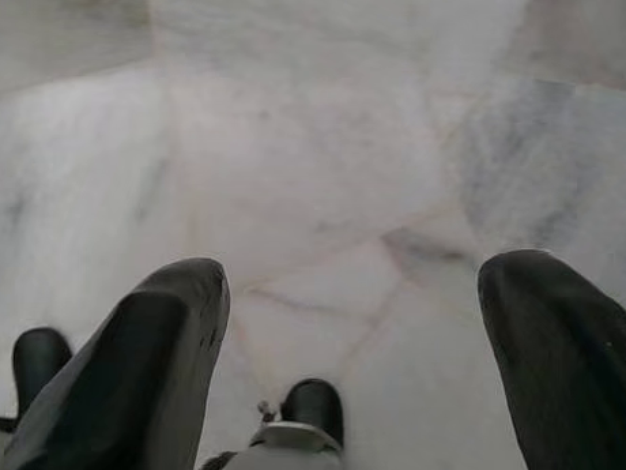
[request] Length of the straight line joining point <610, 365> and point <195, 439>, in mm?
[reply] About 56 mm.
[request] Give the depth of point <516, 254> relative to the camera. Answer in mm.
[reply] About 99 mm.
[request] Looking at this photo, would you say point <555, 10> is nearer to the camera than point <195, 439>?
[reply] no
